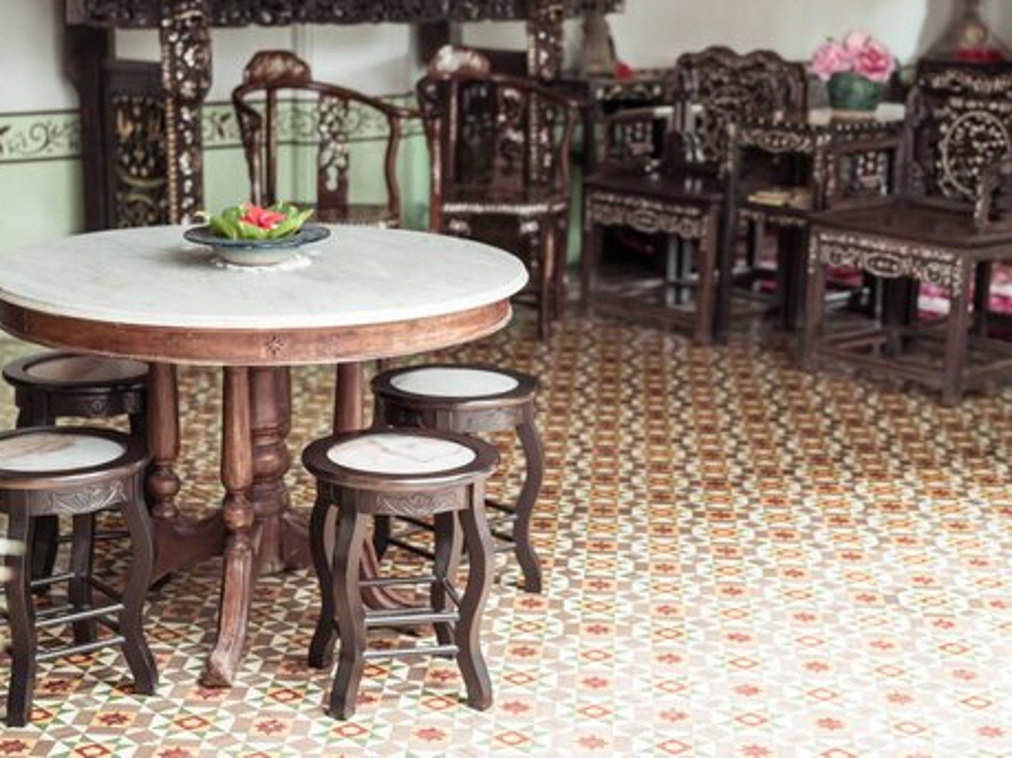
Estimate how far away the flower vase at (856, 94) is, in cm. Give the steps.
Edges: (825, 88), (886, 88)
Real size ≈ 25.3 cm
Size in pixels = 886 − 825 = 61 px
Focal length ≈ 1780 px
Distance from the camera = focal length × real size ÷ size in pixels = 1780 × 25.3 ÷ 61 = 738.3 cm
